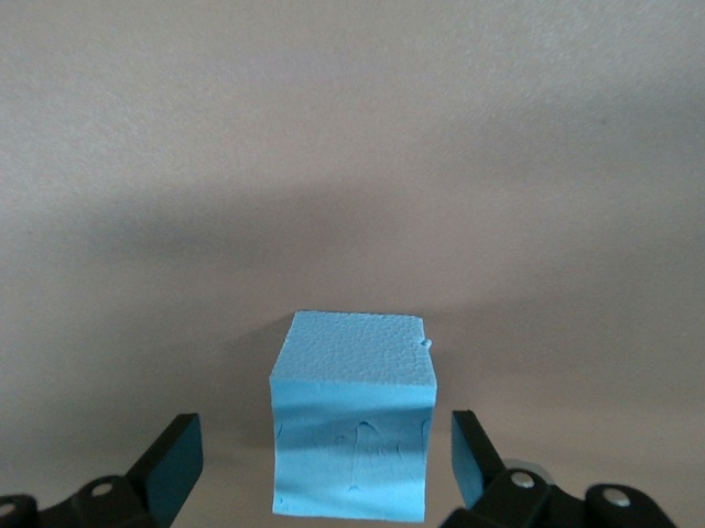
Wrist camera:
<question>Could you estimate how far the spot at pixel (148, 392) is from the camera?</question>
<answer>220 millimeters</answer>
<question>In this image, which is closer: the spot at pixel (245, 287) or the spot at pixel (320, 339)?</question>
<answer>The spot at pixel (320, 339)</answer>
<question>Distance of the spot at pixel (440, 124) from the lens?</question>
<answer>173 millimeters</answer>
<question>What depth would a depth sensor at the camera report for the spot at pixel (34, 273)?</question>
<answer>203 millimeters</answer>
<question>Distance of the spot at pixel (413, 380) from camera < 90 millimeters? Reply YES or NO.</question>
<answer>NO</answer>
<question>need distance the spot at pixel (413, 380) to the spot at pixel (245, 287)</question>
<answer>95 millimeters</answer>
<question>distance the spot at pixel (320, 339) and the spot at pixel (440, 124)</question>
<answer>99 millimeters</answer>
